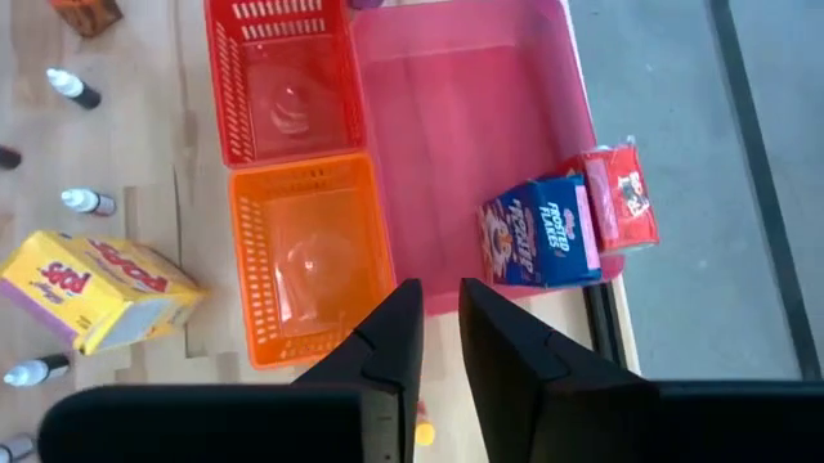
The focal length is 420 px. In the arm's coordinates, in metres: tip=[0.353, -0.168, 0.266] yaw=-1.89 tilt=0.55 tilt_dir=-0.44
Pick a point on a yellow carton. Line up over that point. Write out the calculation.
Yellow carton: pixel (107, 293)
Spot straight below the gripper: (401, 307)
Gap right in the picture ≈ -0.176 m
Gap up in the picture ≈ 0.006 m
Picture right, in the arm's axes = (cos(yaw), sin(yaw)) = (cos(-1.89), sin(-1.89)) = (-0.314, -0.949)
Picture up, in the arm's axes = (-sin(yaw), cos(yaw)) = (0.949, -0.314)
Move = gap right · picture right + gap up · picture up = -0.176 · (-0.314, -0.949) + 0.006 · (0.949, -0.314) = (0.061, 0.165) m
Target = tip + move = (0.353, -0.168) + (0.061, 0.165) = (0.414, -0.003) m
Distance to move = √(0.061² + 0.165²) = 0.176 m
Lined up before moving (within 0.02 m)? 0.176 ≥ 0.02, so no
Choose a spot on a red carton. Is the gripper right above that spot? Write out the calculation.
Red carton: pixel (608, 165)
Spot straight below the gripper: (401, 307)
Gap right in the picture ≈ 0.132 m
Gap up in the picture ≈ 0.092 m
Picture right, in the arm's axes = (cos(yaw), sin(yaw)) = (cos(-1.89), sin(-1.89)) = (-0.314, -0.949)
Picture up, in the arm's axes = (-sin(yaw), cos(yaw)) = (0.949, -0.314)
Move = gap right · picture right + gap up · picture up = 0.132 · (-0.314, -0.949) + 0.092 · (0.949, -0.314) = (0.046, -0.154) m
Target = tip + move = (0.353, -0.168) + (0.046, -0.154) = (0.399, -0.322) m
Distance to move = √(0.046² + (-0.154)²) = 0.161 m
Lined up (within 0.02 m)? 0.161 ≥ 0.02, so no
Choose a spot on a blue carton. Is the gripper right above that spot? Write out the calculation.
Blue carton: pixel (538, 250)
Spot straight below the gripper: (401, 307)
Gap right in the picture ≈ 0.083 m
Gap up in the picture ≈ 0.036 m
Picture right, in the arm's axes = (cos(yaw), sin(yaw)) = (cos(-1.89), sin(-1.89)) = (-0.314, -0.949)
Picture up, in the arm's axes = (-sin(yaw), cos(yaw)) = (0.949, -0.314)
Move = gap right · picture right + gap up · picture up = 0.083 · (-0.314, -0.949) + 0.036 · (0.949, -0.314) = (0.008, -0.090) m
Target = tip + move = (0.353, -0.168) + (0.008, -0.090) = (0.361, -0.258) m
Distance to move = √(0.008² + (-0.090)²) = 0.090 m
Lined up (within 0.02 m)? 0.090 ≥ 0.02, so no
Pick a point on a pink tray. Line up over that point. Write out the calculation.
Pink tray: pixel (479, 121)
Spot straight below the gripper: (401, 307)
Gap right in the picture ≈ 0.075 m
Gap up in the picture ≈ 0.178 m
Picture right, in the arm's axes = (cos(yaw), sin(yaw)) = (cos(-1.89), sin(-1.89)) = (-0.314, -0.949)
Picture up, in the arm's axes = (-sin(yaw), cos(yaw)) = (0.949, -0.314)
Move = gap right · picture right + gap up · picture up = 0.075 · (-0.314, -0.949) + 0.178 · (0.949, -0.314) = (0.145, -0.127) m
Target = tip + move = (0.353, -0.168) + (0.145, -0.127) = (0.498, -0.295) m
Distance to move = √(0.145² + (-0.127)²) = 0.193 m
Lined up before moving (within 0.02 m)? 0.193 ≥ 0.02, so no
